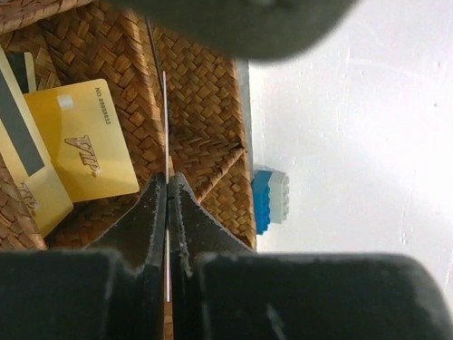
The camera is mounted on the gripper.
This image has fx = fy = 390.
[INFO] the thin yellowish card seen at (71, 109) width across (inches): 2.0
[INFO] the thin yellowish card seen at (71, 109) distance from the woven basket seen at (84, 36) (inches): 1.7
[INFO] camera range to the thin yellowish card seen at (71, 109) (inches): 9.3
